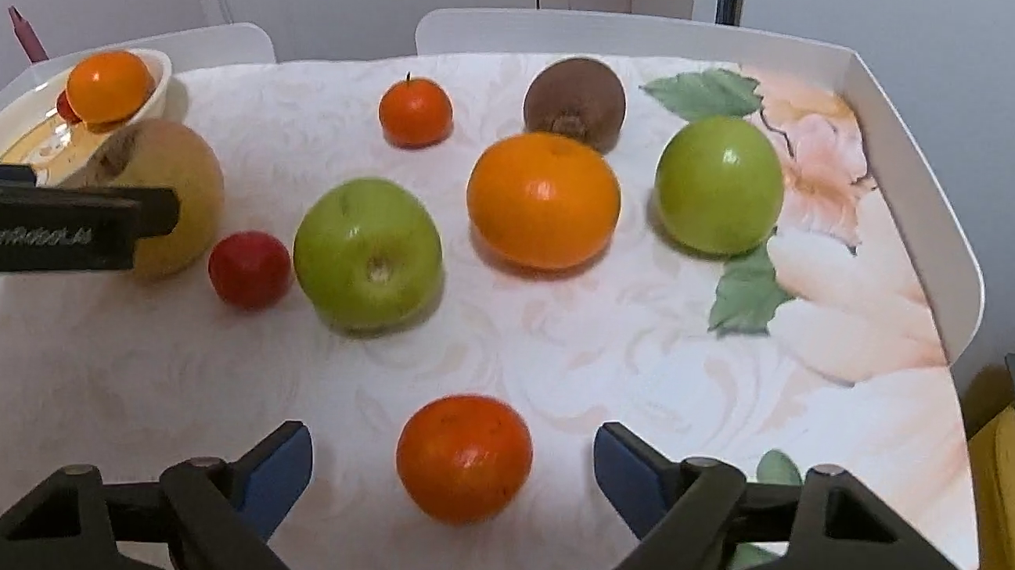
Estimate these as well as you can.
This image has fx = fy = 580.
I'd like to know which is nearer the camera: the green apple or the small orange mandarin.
small orange mandarin
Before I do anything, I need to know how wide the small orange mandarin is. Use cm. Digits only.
4
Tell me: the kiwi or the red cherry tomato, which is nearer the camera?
red cherry tomato
